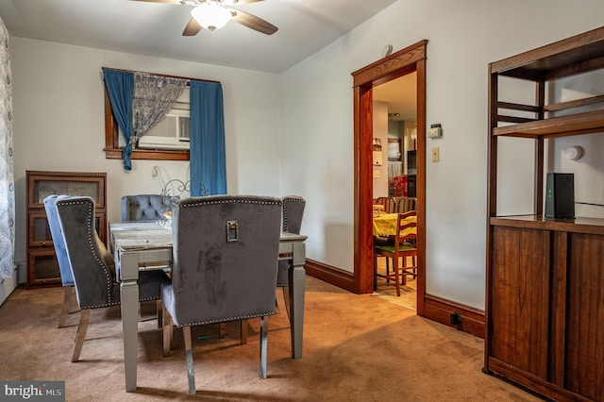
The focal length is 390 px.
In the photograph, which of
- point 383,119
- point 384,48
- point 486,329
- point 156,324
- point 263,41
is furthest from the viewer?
point 383,119

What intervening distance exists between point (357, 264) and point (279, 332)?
1.36 m

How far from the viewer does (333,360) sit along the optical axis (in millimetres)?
2324

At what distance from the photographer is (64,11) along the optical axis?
3557 millimetres

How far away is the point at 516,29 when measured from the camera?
2.44 m

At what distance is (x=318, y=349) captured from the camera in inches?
97.7

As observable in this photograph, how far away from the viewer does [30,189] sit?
3992 millimetres

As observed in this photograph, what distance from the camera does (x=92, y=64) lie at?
14.9 ft

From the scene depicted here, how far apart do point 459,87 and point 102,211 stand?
147 inches

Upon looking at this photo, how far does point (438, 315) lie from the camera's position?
2.97 metres

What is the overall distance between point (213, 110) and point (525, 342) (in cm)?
435

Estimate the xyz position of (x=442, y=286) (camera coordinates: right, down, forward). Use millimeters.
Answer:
(1068, 651, 2977)

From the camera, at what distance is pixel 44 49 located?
4324 mm

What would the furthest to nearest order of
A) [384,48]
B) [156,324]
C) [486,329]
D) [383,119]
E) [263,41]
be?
[383,119] > [263,41] > [384,48] > [156,324] > [486,329]

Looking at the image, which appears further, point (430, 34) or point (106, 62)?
point (106, 62)

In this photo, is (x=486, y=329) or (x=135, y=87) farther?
(x=135, y=87)

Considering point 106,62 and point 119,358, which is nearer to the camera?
point 119,358

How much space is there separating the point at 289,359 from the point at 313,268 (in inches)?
92.4

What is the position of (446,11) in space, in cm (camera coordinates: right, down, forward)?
(108, -141, 291)

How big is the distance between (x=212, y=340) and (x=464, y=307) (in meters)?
1.78

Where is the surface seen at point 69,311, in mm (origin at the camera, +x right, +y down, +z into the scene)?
(-1867, 890, 3137)

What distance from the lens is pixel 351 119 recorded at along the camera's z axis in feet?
13.2

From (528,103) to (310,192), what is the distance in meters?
2.79
